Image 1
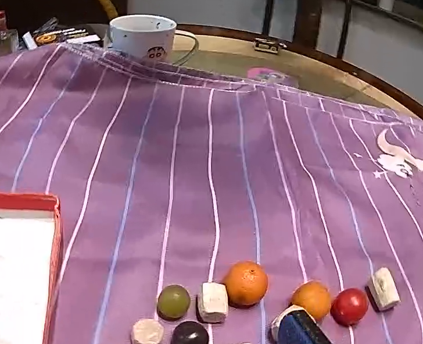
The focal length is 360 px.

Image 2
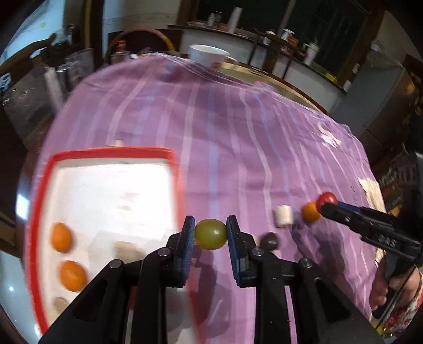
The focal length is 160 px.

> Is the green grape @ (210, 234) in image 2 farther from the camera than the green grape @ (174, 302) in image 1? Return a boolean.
false
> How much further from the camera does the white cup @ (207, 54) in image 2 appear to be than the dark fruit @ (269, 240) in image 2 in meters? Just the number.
0.137
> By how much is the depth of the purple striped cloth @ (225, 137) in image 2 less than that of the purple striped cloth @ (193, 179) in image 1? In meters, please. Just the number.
0.109
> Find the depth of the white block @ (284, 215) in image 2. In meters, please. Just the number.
0.202
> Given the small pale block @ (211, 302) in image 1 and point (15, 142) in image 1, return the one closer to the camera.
small pale block @ (211, 302) in image 1
